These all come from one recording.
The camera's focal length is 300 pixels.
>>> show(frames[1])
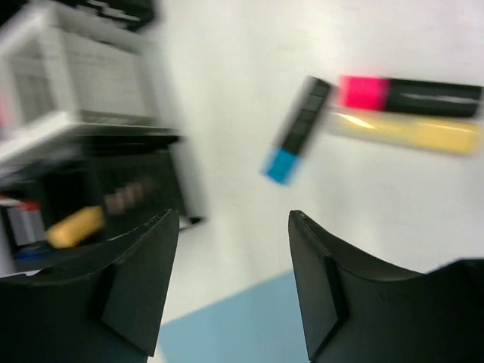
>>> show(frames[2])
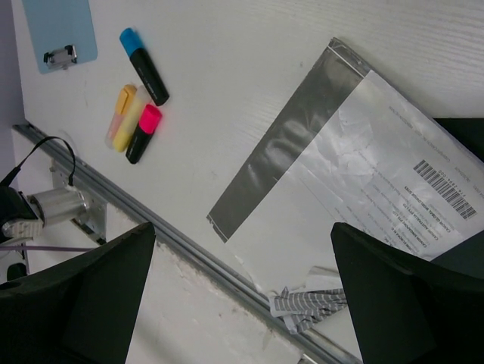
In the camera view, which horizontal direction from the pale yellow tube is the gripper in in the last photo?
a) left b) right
b
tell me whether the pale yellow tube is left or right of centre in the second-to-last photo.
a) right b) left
a
